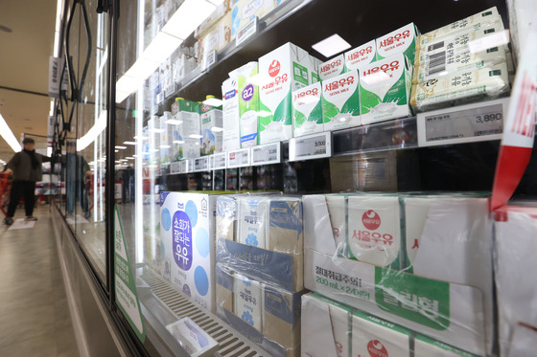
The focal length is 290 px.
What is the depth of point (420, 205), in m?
0.337
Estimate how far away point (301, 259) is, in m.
0.439
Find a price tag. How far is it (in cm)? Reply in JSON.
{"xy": [462, 123], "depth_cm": 34.0}
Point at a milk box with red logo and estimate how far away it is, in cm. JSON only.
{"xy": [281, 89], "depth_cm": 57.1}
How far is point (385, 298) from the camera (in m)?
0.352
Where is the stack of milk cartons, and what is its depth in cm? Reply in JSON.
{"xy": [461, 62], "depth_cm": 36.7}
